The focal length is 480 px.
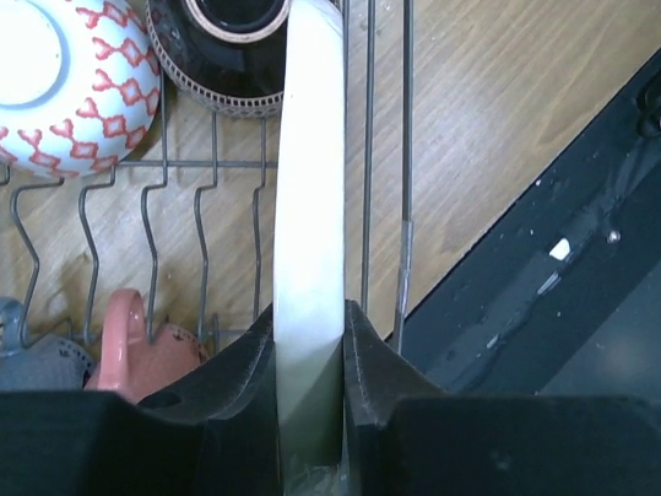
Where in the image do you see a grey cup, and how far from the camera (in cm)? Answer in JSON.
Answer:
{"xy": [37, 366], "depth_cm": 26.3}

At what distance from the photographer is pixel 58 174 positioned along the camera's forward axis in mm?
276

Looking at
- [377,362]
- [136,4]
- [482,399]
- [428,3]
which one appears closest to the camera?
[482,399]

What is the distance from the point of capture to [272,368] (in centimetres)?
10.0

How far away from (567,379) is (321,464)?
1.114ft

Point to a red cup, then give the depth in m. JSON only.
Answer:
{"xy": [137, 348], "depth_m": 0.252}

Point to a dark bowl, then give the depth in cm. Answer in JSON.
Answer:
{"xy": [236, 22], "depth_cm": 23.1}

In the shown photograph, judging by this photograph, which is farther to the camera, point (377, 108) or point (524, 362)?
point (524, 362)

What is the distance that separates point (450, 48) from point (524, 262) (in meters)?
0.17

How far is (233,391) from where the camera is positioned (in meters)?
0.08

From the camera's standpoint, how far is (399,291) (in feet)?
1.16

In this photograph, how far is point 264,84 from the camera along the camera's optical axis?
0.843 feet

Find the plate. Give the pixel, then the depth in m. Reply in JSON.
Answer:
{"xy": [308, 182], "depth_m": 0.115}

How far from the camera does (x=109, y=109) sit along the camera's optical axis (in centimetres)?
25.2

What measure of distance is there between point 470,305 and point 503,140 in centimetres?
12.4

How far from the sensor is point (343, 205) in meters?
0.12

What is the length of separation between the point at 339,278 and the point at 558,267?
12.17 inches

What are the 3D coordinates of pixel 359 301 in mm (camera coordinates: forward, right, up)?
(350, 22, -39)

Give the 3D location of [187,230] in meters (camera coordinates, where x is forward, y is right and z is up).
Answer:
(0.325, -0.097, 0.012)

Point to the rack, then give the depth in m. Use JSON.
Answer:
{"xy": [370, 133], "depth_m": 0.332}

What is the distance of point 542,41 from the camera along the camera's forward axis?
1.119 ft

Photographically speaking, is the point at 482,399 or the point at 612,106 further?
the point at 612,106
